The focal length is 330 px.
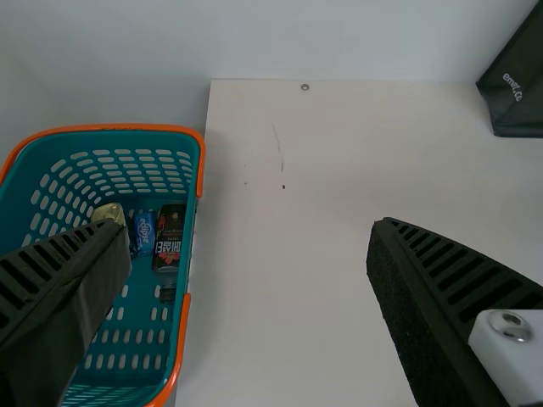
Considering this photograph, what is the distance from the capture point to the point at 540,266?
17.71 inches

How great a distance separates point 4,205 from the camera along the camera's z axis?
0.427m

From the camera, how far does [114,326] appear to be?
0.538 metres

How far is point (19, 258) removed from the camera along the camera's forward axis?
0.085 m

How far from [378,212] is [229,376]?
29.7 cm

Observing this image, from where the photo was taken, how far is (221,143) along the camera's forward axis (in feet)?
1.755

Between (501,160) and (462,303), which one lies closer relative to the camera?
(462,303)

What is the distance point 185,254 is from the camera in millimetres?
388

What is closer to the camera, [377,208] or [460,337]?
[460,337]

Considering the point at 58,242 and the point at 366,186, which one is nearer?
the point at 58,242

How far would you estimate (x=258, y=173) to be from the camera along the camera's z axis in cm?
51.1

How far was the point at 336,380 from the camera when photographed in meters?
0.386

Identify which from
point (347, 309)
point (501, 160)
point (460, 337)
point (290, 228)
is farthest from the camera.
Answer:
point (501, 160)

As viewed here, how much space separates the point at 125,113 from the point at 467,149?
639 mm

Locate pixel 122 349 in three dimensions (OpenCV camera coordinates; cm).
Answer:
(-23.6, 24.1, 52.1)

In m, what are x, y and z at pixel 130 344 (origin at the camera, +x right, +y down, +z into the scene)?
(-0.226, 0.234, 0.524)

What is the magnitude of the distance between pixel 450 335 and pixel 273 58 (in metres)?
0.562

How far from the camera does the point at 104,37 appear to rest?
0.523m

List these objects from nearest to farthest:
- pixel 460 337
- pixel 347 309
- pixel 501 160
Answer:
pixel 460 337 < pixel 347 309 < pixel 501 160

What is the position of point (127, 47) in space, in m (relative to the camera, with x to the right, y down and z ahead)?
(-0.236, -0.248, 0.539)

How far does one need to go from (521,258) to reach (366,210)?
221 mm

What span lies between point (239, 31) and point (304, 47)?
10.7 centimetres
